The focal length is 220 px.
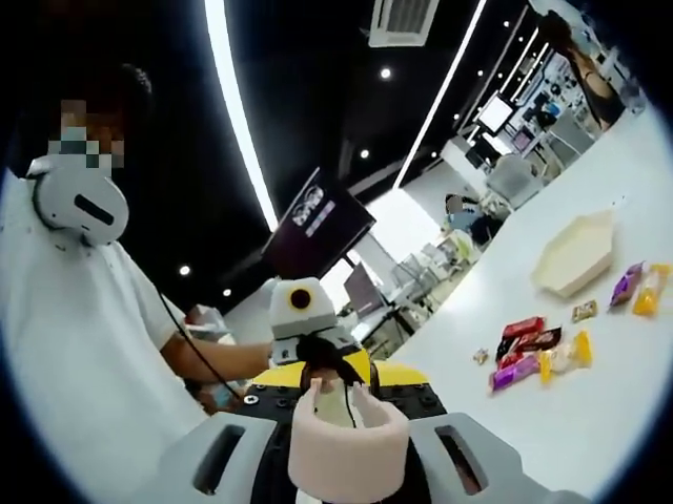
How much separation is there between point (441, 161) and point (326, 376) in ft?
23.792

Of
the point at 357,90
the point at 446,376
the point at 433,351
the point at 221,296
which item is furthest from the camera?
the point at 221,296

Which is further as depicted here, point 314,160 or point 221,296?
point 221,296

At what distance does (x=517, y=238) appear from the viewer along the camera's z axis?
59.8 centimetres

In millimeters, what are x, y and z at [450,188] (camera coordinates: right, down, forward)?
(3182, -2077, 5638)

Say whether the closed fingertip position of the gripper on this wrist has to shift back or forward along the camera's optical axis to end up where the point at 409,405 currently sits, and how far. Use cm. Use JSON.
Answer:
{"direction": "back", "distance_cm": 6.3}

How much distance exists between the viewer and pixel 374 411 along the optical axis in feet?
0.213

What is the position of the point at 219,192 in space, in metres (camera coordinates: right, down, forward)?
(-1.568, -0.876, 2.483)

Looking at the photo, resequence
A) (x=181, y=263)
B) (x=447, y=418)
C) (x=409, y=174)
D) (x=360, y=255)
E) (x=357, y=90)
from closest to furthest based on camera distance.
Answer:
(x=447, y=418), (x=357, y=90), (x=181, y=263), (x=360, y=255), (x=409, y=174)

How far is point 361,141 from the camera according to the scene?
346.3cm

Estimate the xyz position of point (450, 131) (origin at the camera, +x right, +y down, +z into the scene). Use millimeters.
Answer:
(3078, -3598, 4908)

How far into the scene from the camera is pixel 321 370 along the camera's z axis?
0.231m

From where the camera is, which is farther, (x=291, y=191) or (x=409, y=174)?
(x=409, y=174)

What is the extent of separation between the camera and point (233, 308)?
4480 millimetres

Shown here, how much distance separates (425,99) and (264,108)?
3112mm

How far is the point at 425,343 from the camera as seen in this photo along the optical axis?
1.889ft

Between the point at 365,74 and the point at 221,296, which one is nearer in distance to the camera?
the point at 365,74

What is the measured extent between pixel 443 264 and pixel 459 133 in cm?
407.1

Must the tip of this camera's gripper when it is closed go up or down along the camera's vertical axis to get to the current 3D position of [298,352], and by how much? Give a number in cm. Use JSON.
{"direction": "down", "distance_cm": 4.1}

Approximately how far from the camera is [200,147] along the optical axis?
5.894ft

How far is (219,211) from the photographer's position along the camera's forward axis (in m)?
2.729

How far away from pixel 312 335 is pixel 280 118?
268.5 cm

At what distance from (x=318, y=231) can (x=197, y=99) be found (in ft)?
6.034

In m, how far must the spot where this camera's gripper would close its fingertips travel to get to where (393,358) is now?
0.617

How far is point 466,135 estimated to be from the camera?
493.1 centimetres

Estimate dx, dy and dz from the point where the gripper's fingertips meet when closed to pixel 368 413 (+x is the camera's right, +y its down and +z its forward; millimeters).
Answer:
(-1, 3, -58)

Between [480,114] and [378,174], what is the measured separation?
2.911 m
